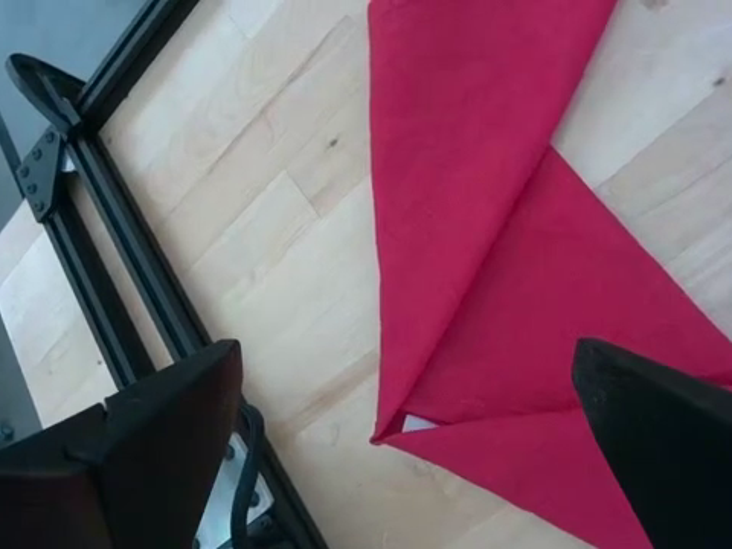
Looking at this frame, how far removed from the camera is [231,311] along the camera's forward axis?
33.6cm

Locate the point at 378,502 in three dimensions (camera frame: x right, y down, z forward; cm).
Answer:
(0.7, 12.9, 27.7)

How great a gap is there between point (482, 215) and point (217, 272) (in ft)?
0.629

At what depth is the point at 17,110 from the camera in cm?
213.4

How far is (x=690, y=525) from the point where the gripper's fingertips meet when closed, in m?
0.056

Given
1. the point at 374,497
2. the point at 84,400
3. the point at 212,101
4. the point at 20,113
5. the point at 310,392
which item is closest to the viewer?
the point at 374,497

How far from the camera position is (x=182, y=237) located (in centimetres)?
36.3

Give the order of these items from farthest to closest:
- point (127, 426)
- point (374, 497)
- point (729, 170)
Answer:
1. point (374, 497)
2. point (729, 170)
3. point (127, 426)

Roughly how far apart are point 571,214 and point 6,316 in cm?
48.9

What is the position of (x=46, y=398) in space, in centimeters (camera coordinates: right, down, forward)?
(-27.3, 10.6, 41.7)

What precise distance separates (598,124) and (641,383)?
198 millimetres

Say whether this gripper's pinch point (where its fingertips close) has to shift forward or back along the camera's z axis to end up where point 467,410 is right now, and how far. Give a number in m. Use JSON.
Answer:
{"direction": "forward", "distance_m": 0.141}

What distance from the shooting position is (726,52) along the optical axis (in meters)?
0.223

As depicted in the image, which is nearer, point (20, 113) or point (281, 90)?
point (281, 90)

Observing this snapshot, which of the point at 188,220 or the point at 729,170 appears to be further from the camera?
the point at 188,220

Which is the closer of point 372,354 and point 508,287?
point 508,287

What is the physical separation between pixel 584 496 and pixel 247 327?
218 millimetres

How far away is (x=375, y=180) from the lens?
276mm

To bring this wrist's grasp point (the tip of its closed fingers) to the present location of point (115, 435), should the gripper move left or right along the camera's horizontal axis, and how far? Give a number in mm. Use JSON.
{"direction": "left", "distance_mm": 43}

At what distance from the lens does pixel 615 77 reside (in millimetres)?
243

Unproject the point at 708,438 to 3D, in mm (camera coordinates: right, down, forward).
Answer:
(49, 24, 70)

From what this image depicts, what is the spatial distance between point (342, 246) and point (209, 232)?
0.109 meters

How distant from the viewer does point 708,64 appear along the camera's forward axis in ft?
0.739

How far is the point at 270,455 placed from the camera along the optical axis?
1.012 ft

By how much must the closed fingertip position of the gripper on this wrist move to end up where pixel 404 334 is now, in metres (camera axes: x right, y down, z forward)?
(0.010, 0.011, 0.150)

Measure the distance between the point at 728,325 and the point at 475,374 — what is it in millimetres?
113

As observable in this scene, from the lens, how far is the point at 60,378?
40.8 cm
